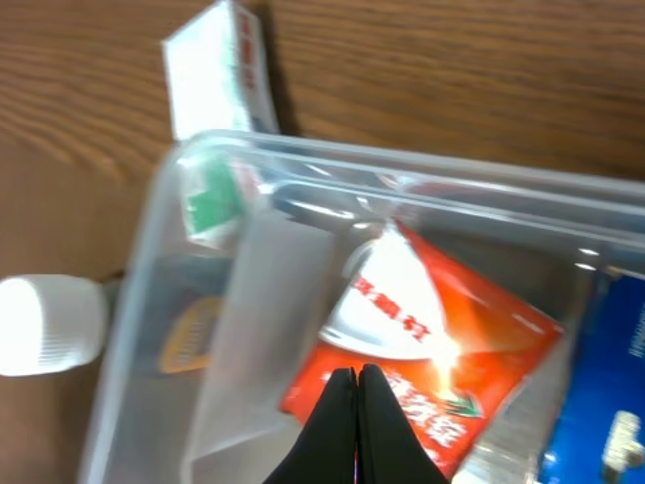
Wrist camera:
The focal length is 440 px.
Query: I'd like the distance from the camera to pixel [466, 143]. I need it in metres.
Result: ~0.182 metres
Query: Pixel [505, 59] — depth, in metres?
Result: ~0.177 metres
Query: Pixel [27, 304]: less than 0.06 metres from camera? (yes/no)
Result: no
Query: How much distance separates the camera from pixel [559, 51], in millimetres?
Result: ~167 millimetres
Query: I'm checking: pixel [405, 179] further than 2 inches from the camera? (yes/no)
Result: yes
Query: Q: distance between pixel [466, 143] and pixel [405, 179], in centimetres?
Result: ~9.7 centimetres
